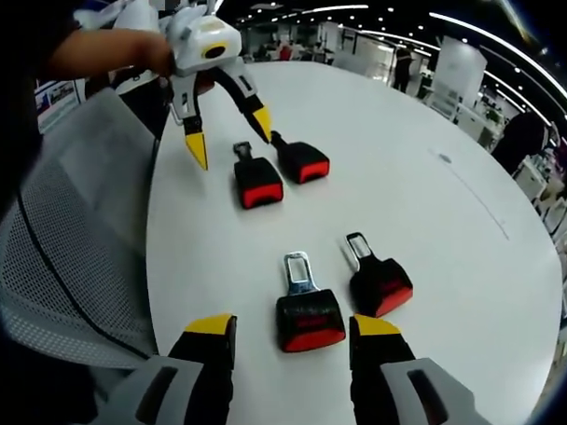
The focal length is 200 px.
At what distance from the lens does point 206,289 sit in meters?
0.170

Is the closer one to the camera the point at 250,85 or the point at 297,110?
the point at 250,85

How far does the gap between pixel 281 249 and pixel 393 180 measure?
21.6 cm

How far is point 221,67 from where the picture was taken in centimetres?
19.4

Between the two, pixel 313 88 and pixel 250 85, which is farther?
pixel 313 88

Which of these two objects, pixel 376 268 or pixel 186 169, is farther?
pixel 186 169

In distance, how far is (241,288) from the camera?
0.568ft

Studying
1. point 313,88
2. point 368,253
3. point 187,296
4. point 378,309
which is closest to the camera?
point 378,309

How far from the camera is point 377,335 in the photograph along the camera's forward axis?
0.073 meters

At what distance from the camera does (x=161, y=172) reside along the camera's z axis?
0.286 metres

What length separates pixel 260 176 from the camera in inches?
8.88

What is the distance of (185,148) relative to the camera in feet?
1.093

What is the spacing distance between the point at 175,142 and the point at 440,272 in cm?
50.5

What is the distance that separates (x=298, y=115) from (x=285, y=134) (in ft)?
0.363

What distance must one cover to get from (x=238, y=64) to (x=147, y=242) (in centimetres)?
25.4

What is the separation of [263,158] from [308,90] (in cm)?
50.1

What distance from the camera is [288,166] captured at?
0.266 metres

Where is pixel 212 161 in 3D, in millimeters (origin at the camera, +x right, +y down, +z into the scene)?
(-116, -83, 301)

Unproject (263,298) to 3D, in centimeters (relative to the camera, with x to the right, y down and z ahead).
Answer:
(-1.8, 7.8, 16.7)

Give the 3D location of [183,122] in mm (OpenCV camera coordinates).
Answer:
(-120, -110, 200)

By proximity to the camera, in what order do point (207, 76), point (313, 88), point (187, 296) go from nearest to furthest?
point (187, 296)
point (207, 76)
point (313, 88)

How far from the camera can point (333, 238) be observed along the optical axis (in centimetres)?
21.1

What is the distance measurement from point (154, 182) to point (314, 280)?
0.283m
